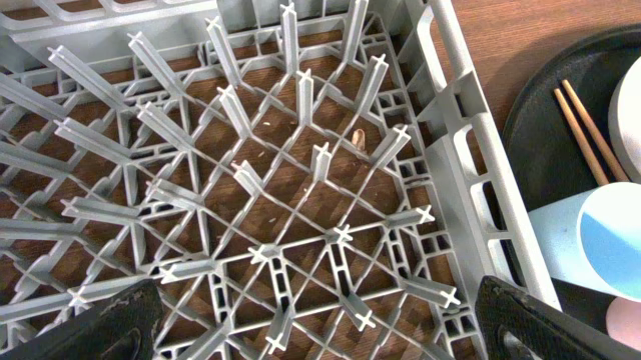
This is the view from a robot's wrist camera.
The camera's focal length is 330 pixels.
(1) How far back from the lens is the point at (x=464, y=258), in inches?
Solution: 10.3 in
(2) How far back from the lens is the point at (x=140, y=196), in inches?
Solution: 11.2 in
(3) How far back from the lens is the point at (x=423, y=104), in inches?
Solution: 11.5 in
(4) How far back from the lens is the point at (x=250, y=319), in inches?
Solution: 10.5 in
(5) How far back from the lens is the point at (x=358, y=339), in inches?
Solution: 10.6 in
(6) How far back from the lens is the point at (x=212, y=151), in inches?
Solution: 11.7 in
